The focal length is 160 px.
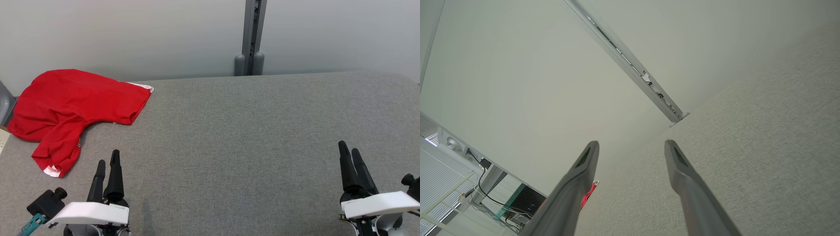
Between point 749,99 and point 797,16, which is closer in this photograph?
point 749,99

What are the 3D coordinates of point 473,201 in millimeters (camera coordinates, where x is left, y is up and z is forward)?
(1284, -584, 1271)

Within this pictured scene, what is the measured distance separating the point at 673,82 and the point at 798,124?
50.7 centimetres

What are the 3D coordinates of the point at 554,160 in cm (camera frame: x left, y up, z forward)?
(43.8, -17.1, 93.4)

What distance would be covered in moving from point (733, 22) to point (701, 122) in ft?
1.426

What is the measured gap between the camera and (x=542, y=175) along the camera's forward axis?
100.2 centimetres

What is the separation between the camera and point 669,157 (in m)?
0.094

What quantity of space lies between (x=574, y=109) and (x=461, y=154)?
3.234 ft

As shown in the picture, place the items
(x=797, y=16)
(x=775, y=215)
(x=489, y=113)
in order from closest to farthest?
(x=775, y=215)
(x=797, y=16)
(x=489, y=113)

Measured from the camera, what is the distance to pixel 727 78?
24.76 inches

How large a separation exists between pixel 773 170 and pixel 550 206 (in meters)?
0.232

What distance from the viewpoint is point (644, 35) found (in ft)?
1.949

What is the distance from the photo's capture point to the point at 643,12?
56.0 cm

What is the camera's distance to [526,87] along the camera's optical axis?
73.8 cm

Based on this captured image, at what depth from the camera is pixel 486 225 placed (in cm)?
180.3

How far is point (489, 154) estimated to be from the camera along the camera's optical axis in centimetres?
96.6

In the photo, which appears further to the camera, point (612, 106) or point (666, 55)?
point (612, 106)

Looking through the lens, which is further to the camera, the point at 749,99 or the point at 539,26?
the point at 539,26

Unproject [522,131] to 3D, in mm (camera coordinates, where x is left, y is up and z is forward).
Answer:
(574, -2, 858)

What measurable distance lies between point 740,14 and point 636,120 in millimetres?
534

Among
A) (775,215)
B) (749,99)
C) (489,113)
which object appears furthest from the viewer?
(489,113)

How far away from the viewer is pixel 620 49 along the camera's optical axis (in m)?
0.631

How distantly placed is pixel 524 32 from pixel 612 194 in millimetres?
703
